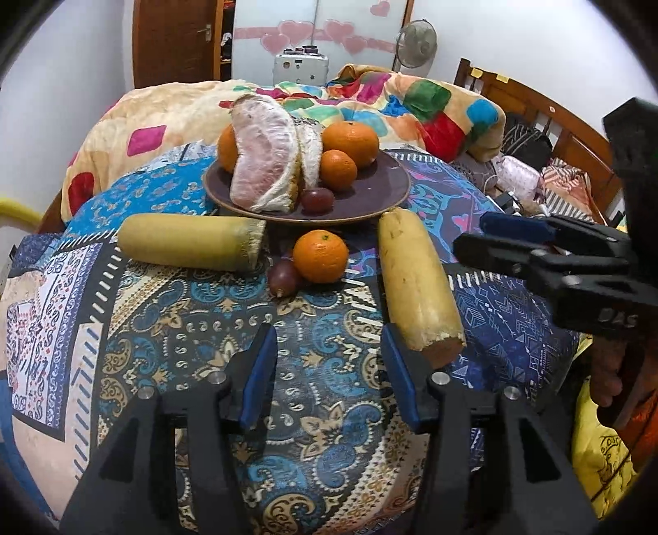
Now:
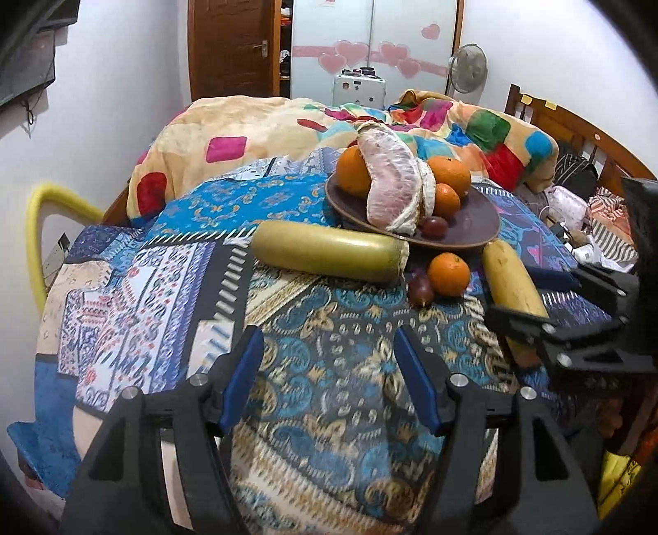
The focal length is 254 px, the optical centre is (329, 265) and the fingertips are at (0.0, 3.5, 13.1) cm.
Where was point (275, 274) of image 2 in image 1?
[142, 270]
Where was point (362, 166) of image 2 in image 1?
[233, 141]
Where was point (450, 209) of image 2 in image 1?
[341, 178]
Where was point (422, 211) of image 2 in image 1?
[301, 184]
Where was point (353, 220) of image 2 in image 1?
[219, 203]
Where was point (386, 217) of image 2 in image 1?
[251, 195]
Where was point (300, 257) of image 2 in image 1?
[155, 250]
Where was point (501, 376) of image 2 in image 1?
[385, 386]
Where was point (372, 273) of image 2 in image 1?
[222, 261]
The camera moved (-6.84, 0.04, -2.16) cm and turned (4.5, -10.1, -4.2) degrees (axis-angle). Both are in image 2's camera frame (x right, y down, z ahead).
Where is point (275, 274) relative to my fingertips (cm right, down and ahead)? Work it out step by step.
Same point in image 1: (142, 270)
Lens distortion: too large to triangulate
Depth ≈ 19.1 cm
Right of the camera = (x − centre x) × depth ÷ focal length = (275 − 329) × 19.1 ÷ 254 = -4.1 cm
Down from the camera = (y − centre y) × depth ÷ focal length = (274 − 265) × 19.1 ÷ 254 = 0.7 cm
From the fingertips = (right, down, depth) − fingertips = (-4.1, 0.7, 19.1) − (0.0, 3.5, 13.1) = (-4.1, -2.8, 6.0) cm
Would closing now pinch that exact spot? no
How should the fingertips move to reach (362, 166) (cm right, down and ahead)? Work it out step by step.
Same point in image 1: (233, 141)
Lens distortion: too large to triangulate
Depth ≈ 22.8 cm
Right of the camera ≈ 3.2 cm
Down from the camera ≈ -9.5 cm
From the fingertips = (right, down, depth) − fingertips = (3.2, -9.5, 22.8) − (0.0, 3.5, 13.1) = (3.2, -13.0, 9.7) cm
Would closing now pinch that exact spot? no
